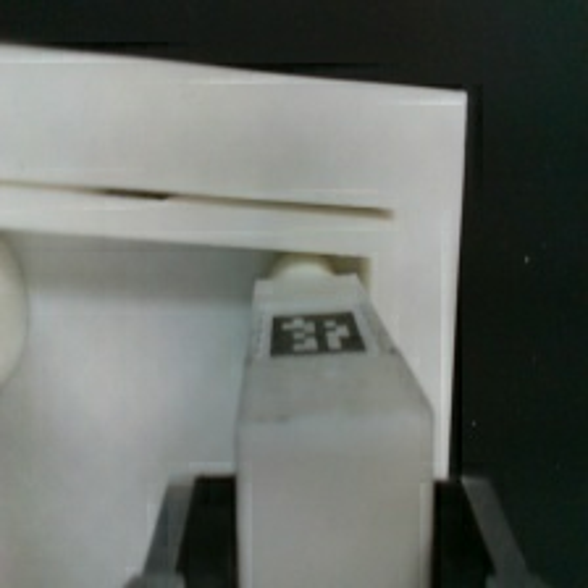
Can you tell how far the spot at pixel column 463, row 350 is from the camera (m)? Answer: 0.160 m
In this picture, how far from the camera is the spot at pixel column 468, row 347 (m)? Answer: 0.159 m
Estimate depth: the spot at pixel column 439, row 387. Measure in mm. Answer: 131 mm
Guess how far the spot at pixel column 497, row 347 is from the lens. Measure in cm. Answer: 16.0 cm
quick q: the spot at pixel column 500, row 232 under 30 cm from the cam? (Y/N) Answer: Y
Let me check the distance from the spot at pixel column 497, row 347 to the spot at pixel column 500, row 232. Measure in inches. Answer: 1.0 in
